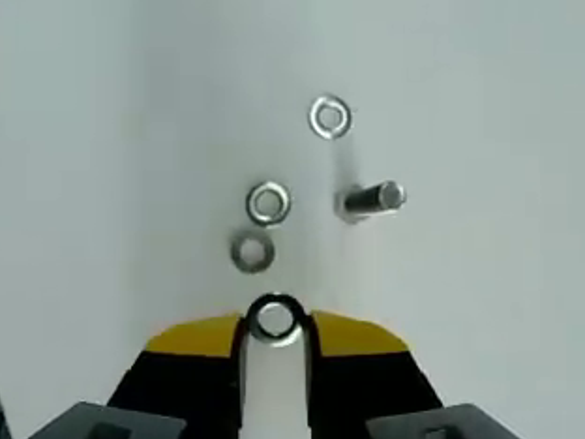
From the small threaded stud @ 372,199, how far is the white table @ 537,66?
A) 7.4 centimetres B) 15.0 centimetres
B
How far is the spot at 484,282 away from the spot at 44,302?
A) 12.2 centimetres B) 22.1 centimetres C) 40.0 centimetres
B
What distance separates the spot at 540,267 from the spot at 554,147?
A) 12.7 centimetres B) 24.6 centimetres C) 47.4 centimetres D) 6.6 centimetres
D
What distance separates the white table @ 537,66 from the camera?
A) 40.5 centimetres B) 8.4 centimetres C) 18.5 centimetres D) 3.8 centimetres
C
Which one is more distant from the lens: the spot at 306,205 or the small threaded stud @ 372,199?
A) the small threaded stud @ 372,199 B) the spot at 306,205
B
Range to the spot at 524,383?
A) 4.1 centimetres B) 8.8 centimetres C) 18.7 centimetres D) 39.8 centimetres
C
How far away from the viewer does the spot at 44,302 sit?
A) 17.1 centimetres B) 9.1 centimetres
A
